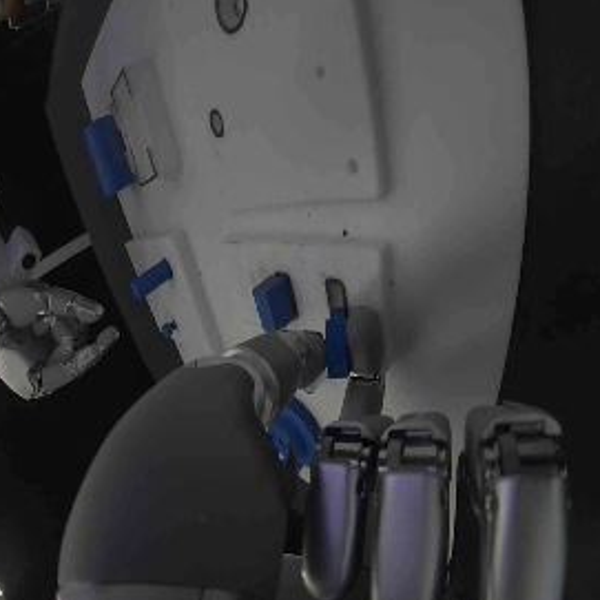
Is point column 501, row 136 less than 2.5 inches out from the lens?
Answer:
no
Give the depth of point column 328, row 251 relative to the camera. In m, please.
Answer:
0.139 meters
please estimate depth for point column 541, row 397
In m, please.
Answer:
0.100 meters
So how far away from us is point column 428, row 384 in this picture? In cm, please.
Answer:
13.8 centimeters
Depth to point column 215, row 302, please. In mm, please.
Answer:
270 millimeters
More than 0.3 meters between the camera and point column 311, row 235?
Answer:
no
